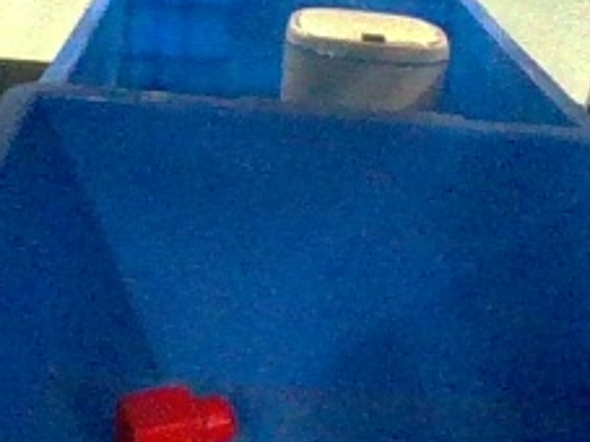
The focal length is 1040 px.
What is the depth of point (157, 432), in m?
0.516
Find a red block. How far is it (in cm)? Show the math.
Location: (172, 430)
Endpoints: (115, 439), (235, 419)
Span in the image = √((235 - 115)² + (439 - 419)²) = 122 px
Physical span ≈ 6.2 cm
Depth = focal length · physical span / span in the image = 1040 · 6.2 / 122 = 52.9 cm
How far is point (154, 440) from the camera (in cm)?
51.7
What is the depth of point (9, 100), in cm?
53.3
